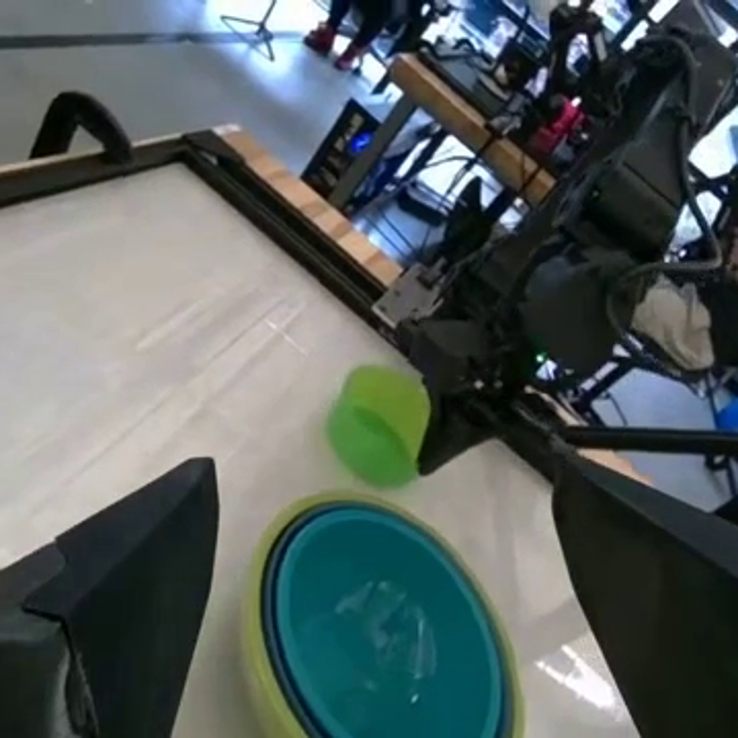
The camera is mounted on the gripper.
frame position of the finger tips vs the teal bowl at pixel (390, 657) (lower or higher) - Higher.
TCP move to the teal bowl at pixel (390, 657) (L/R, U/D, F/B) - 0.03 m right, 0.24 m down and 0.22 m forward.
